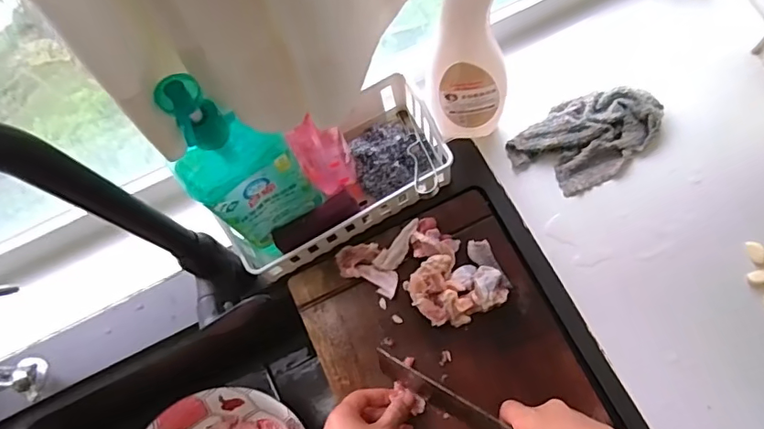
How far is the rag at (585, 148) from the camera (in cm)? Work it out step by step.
Edge pixels: (514, 169), (658, 100)
Actual size: about 20.0 cm
Size in pixels = sqrt((658 - 514)^2 + (169 - 100)^2) = 160 px
Focal length: about 520 px
Distance from the camera = focal length * actual size / size in pixels = 520 * 20.0 / 160 = 65.0 cm
